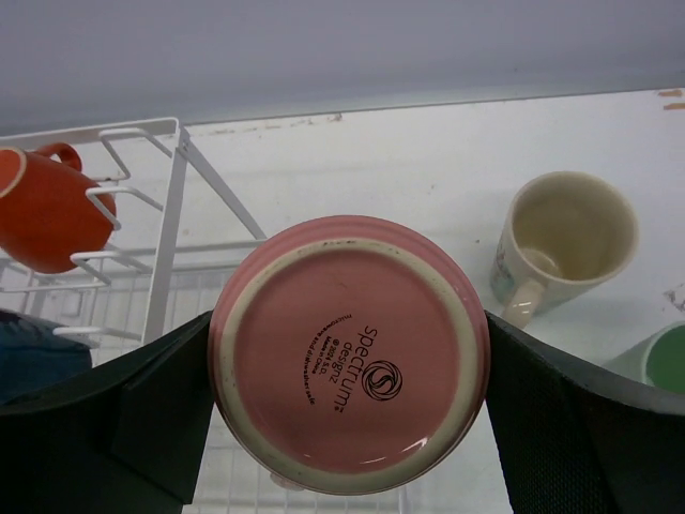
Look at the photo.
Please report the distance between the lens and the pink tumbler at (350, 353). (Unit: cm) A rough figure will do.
~12 centimeters.
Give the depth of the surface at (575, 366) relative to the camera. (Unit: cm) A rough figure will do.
~10 centimeters.
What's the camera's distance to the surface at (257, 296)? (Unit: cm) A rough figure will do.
~12 centimeters.
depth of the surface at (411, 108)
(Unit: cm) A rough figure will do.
~54 centimeters.
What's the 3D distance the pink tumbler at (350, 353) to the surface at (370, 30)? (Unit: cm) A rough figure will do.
~45 centimeters.
